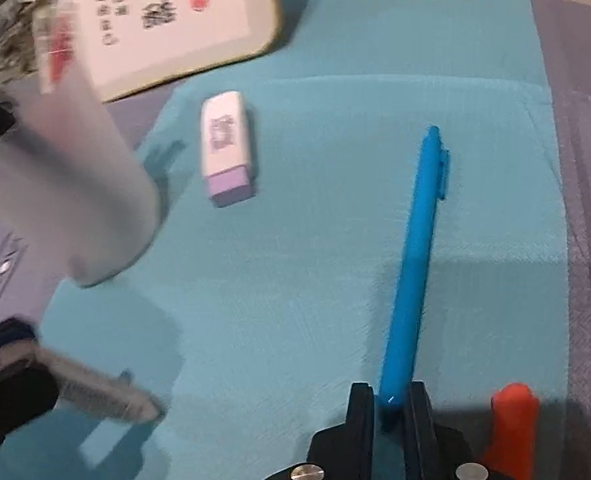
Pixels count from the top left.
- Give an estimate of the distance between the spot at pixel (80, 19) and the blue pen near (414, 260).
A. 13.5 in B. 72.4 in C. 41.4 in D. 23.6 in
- A. 13.5 in
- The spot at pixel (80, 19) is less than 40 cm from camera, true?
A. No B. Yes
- B. Yes
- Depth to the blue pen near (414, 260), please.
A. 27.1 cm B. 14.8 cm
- B. 14.8 cm
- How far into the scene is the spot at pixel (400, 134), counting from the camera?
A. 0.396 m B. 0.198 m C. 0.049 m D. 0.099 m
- B. 0.198 m
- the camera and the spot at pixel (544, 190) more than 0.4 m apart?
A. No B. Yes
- A. No
